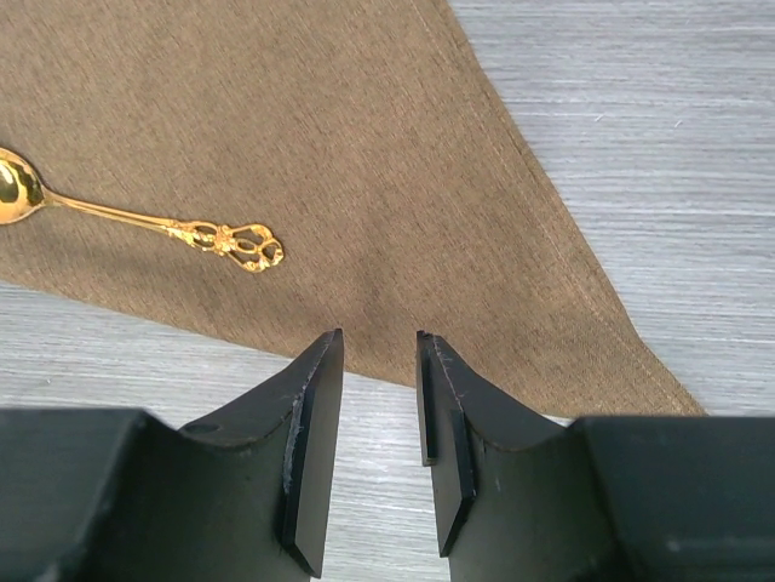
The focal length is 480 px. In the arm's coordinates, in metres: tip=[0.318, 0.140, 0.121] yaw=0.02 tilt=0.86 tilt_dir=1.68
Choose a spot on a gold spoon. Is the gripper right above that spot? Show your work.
Gold spoon: pixel (26, 194)
Where the gripper would land: (403, 320)
Error right in the picture ≈ -0.205 m
Error up in the picture ≈ 0.067 m
Picture right, in the arm's axes = (cos(yaw), sin(yaw)) = (cos(0.02), sin(0.02)) = (1.000, 0.020)
Picture up, in the arm's axes = (-sin(yaw), cos(yaw)) = (-0.020, 1.000)
Move = error right × picture right + error up × picture up = -0.205 × (1.000, 0.020) + 0.067 × (-0.020, 1.000) = (-0.206, 0.063) m
New position = tip + move = (0.318, 0.140) + (-0.206, 0.063) = (0.112, 0.203) m
Distance to move = √((-0.206)² + 0.063²) = 0.215 m
Lined up (within 0.02 m)? 0.215 ≥ 0.02, so no
